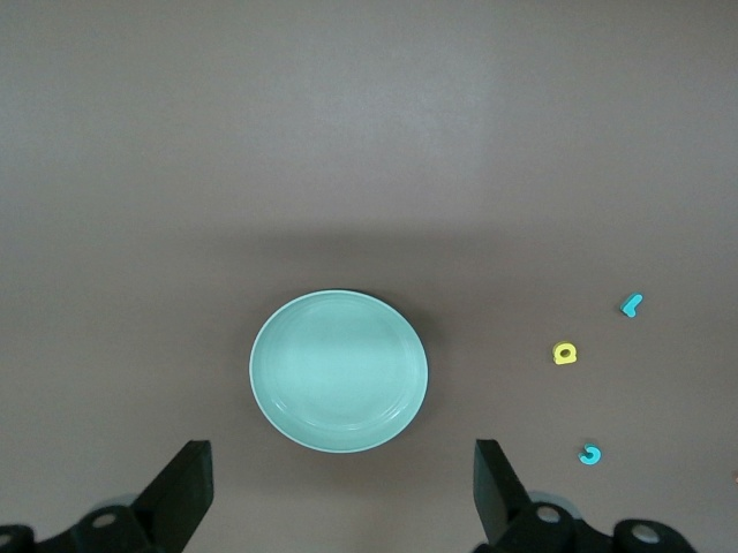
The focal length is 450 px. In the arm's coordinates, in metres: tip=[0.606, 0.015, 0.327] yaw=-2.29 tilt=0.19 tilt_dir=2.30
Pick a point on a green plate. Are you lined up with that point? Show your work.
Green plate: at (339, 365)
Going straight down, the gripper lands at: (369, 253)
Offset right in the picture ~ -0.038 m
Offset up in the picture ~ -0.130 m
Picture right, in the arm's axes = (cos(yaw), sin(yaw)) = (cos(-2.29), sin(-2.29)) = (-0.659, -0.752)
Picture up, in the arm's axes = (-sin(yaw), cos(yaw)) = (0.752, -0.659)
Move = offset right * picture right + offset up * picture up = -0.038 * (-0.659, -0.752) + (-0.130) * (0.752, -0.659) = (-0.073, 0.114) m
New position = tip + move = (0.606, 0.015) + (-0.073, 0.114) = (0.533, 0.129) m
Length of the move = sqrt((-0.073)**2 + 0.114**2) = 0.135 m
Lined up (within 0.02 m)? 0.135 >= 0.02, so no
